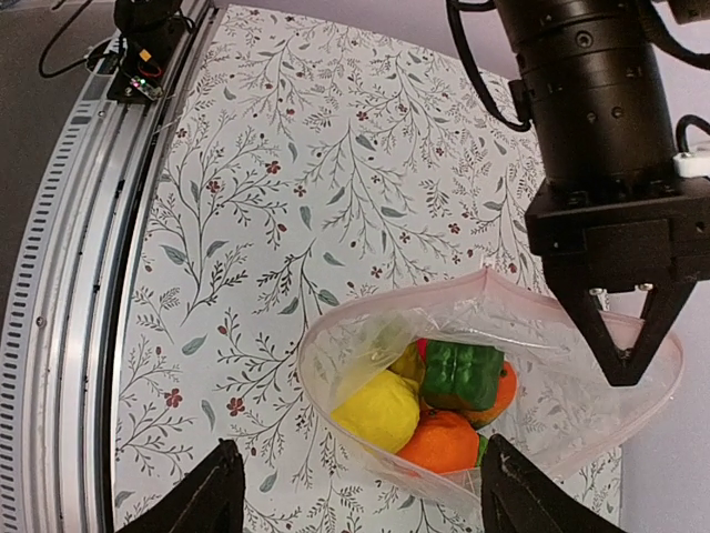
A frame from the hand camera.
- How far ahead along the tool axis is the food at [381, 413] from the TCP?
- 12.1 centimeters.
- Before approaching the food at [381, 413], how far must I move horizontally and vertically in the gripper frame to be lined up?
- 1.6 centimeters right / 11.5 centimeters down.
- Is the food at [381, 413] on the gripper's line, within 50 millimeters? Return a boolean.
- False
